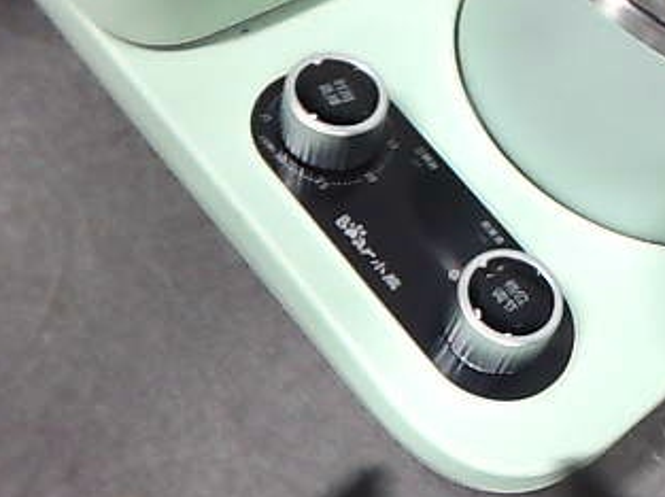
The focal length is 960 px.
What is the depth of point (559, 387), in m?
0.29
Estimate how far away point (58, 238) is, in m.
0.34
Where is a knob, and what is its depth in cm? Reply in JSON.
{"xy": [336, 105], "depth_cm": 30.1}
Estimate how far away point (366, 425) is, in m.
0.33
